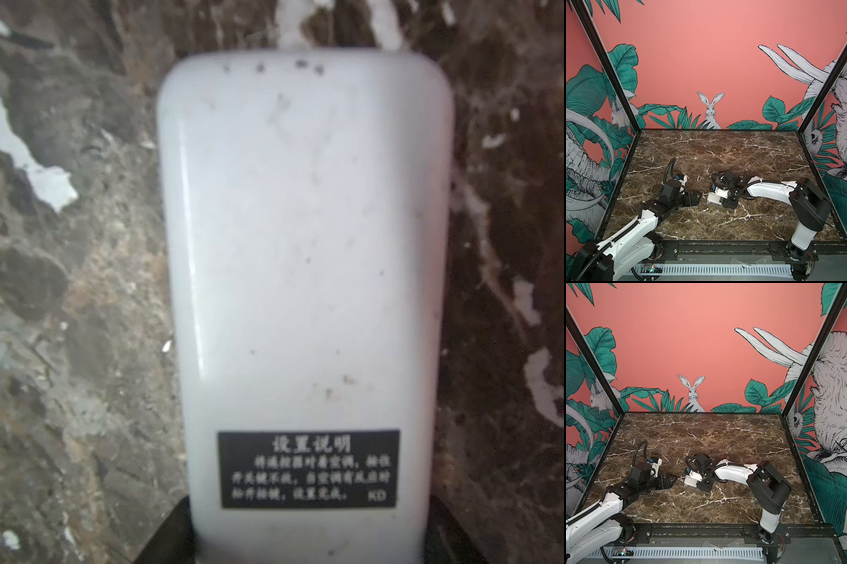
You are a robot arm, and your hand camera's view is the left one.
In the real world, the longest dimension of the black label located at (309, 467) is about 3.6 cm.
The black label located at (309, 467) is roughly 1.6 cm across.
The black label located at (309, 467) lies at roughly 7.1 cm from the camera.
